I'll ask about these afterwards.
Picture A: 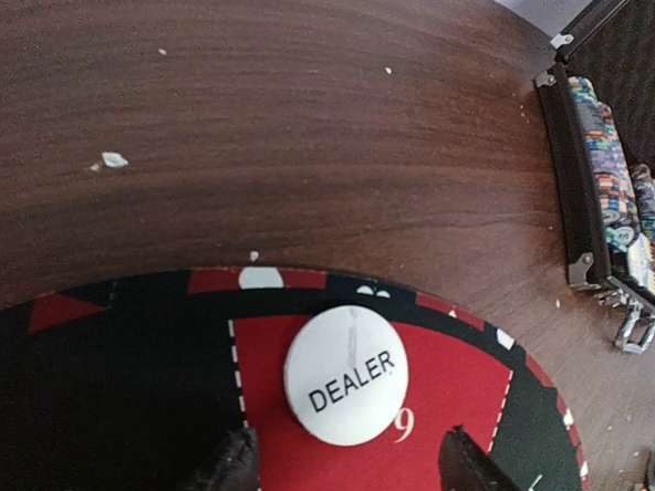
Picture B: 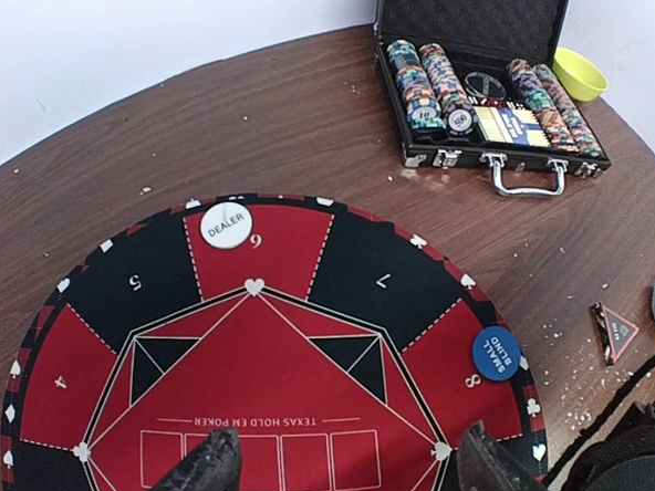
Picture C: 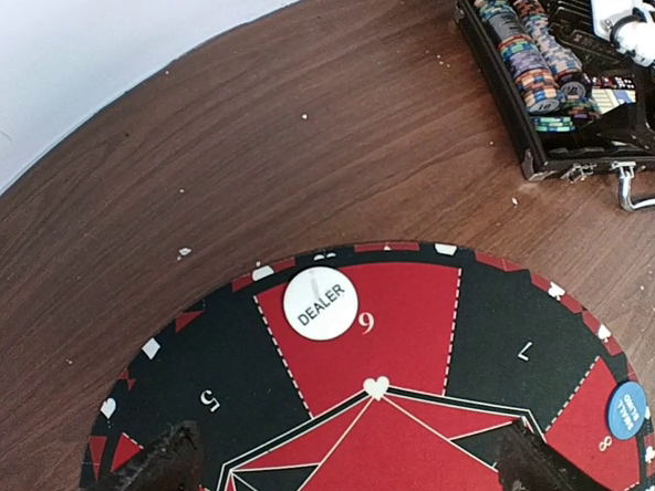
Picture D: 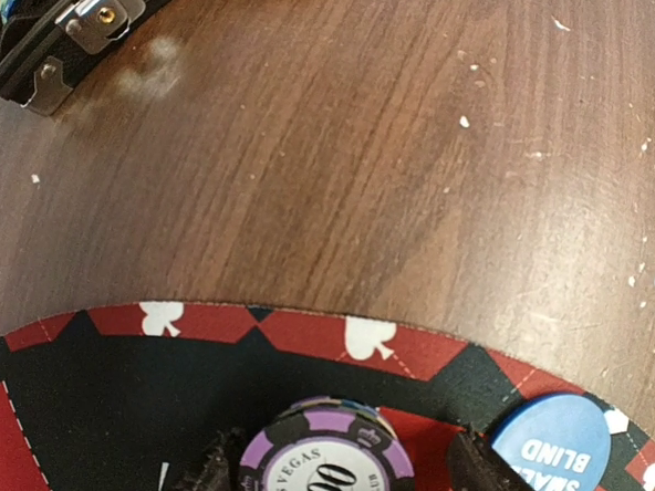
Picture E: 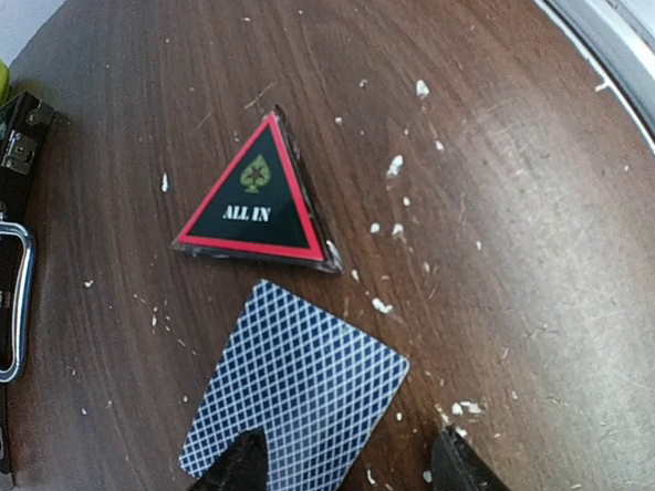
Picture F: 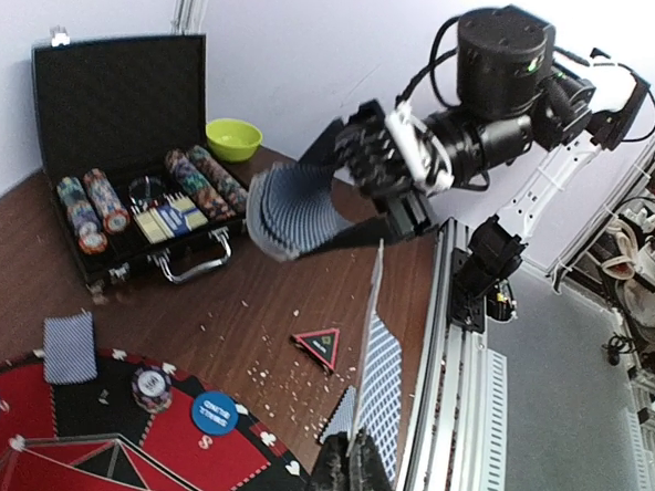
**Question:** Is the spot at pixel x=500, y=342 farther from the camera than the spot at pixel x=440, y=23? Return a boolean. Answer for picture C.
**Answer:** False

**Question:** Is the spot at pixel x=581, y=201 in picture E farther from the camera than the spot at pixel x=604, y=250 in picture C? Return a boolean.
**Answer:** False

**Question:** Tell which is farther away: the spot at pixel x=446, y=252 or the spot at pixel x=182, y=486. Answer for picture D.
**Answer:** The spot at pixel x=446, y=252

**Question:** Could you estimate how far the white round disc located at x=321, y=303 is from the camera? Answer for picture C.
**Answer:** 236 millimeters

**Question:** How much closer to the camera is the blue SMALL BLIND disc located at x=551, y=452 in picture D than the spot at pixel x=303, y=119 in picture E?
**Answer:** 54 millimeters

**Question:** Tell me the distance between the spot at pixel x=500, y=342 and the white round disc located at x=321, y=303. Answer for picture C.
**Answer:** 127 millimeters

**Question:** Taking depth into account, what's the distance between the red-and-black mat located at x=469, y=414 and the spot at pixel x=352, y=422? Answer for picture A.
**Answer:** 63 millimeters

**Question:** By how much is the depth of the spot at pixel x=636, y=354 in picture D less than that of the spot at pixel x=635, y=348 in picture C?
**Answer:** 139 millimeters

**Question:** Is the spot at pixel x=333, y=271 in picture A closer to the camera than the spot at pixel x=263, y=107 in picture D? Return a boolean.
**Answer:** False

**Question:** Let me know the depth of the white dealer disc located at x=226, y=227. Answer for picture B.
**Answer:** 328 millimeters

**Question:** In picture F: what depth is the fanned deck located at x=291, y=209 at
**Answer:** 227 millimeters

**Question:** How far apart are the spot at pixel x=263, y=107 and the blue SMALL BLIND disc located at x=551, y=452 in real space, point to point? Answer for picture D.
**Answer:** 137 millimeters

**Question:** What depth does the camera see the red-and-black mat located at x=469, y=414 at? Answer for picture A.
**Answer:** 144 millimeters

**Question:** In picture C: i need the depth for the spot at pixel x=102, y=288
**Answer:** 244 millimeters

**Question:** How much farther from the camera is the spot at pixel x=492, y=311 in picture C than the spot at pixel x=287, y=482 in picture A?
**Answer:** 139 millimeters

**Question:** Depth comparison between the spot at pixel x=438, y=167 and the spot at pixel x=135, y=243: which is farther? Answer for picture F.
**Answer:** The spot at pixel x=135, y=243

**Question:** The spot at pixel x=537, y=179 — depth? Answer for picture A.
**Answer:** 233 millimeters

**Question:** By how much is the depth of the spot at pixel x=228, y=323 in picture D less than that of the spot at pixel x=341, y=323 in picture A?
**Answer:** 23 millimeters

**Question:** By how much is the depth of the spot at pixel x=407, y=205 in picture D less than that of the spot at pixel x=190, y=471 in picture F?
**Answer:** 192 millimeters

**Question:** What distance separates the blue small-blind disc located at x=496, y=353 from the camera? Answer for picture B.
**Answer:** 287 millimeters

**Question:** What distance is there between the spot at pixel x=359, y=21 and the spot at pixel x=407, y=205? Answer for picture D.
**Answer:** 65 millimeters

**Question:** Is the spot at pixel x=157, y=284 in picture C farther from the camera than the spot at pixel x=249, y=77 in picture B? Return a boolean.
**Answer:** False

